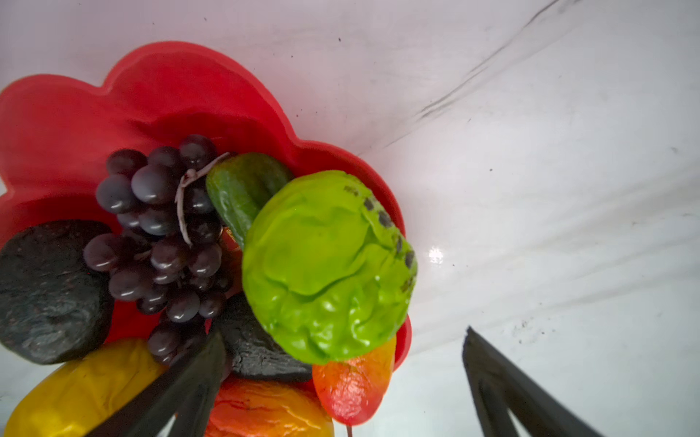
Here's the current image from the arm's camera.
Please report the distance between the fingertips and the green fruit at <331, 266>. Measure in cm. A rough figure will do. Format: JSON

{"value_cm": 4}

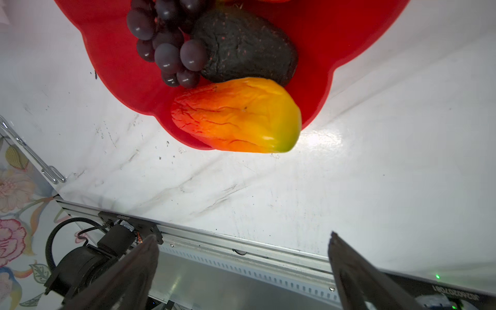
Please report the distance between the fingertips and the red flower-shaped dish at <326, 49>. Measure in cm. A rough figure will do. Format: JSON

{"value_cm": 13}

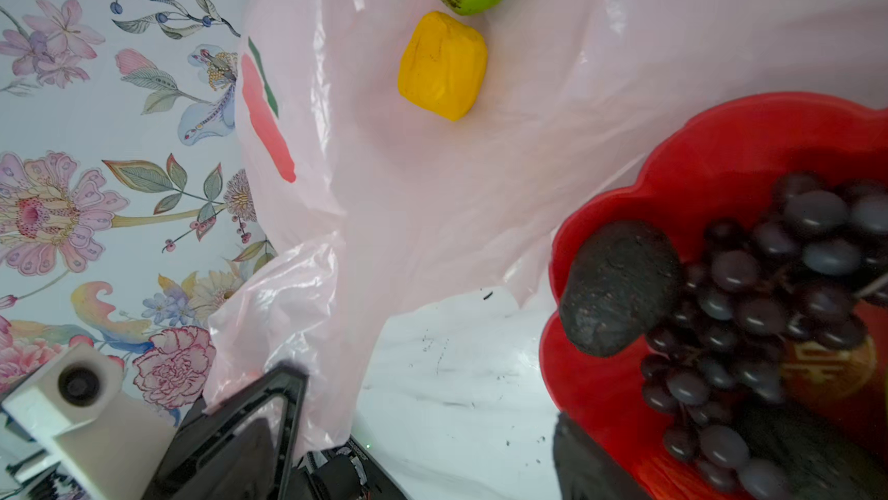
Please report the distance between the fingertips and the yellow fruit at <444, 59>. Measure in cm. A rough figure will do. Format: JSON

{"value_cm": 26}

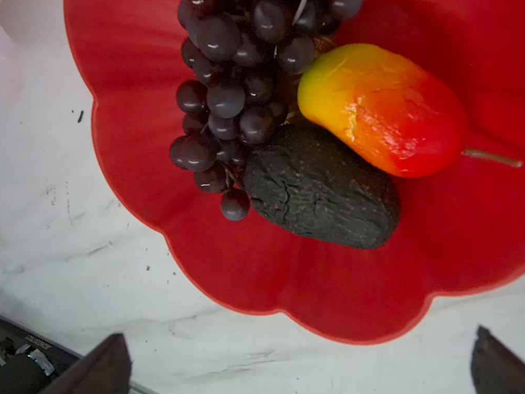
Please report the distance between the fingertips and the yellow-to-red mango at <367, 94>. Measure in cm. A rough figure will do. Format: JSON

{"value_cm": 10}

